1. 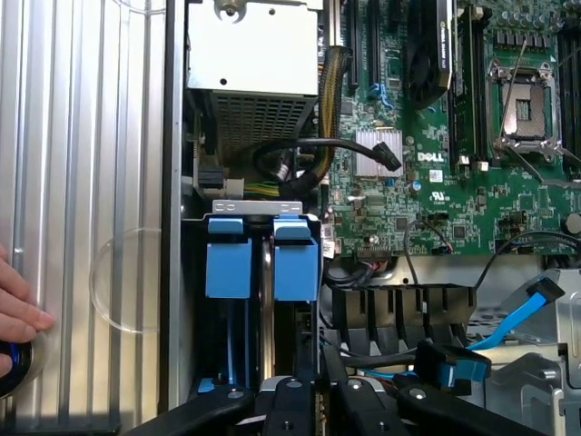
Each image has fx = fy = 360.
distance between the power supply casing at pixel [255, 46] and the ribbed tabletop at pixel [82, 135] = 8.9 inches.
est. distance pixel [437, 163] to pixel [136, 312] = 12.1 inches.
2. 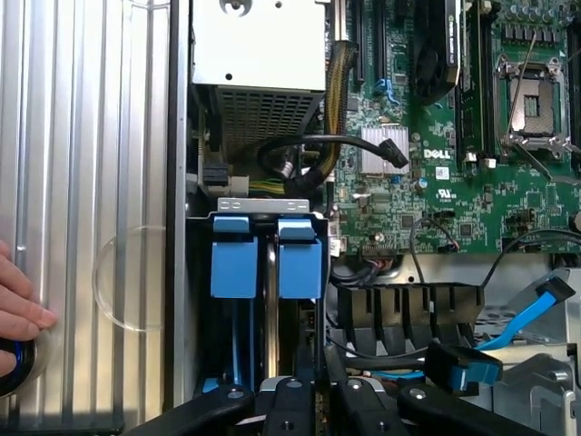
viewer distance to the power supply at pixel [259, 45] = 6.5 inches.
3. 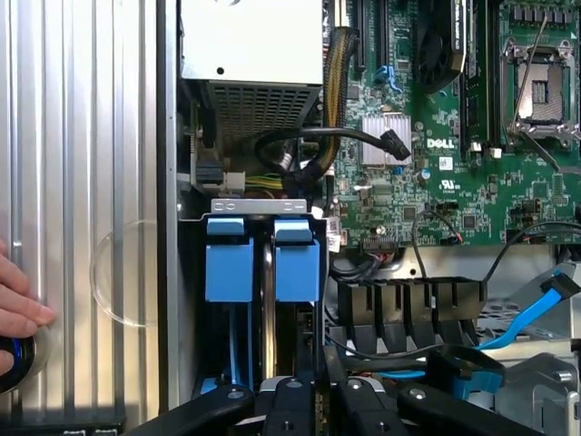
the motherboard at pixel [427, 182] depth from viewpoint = 12.6 inches.
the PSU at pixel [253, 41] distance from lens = 6.1 inches.
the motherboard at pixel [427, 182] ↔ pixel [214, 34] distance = 9.1 inches.
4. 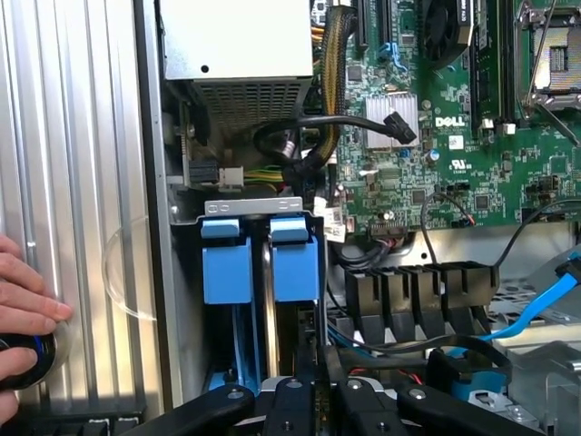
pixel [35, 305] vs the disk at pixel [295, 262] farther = Pixel [35, 305].
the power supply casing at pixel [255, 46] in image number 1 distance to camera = 6.7 inches.
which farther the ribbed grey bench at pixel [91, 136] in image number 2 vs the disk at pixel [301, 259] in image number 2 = The ribbed grey bench.
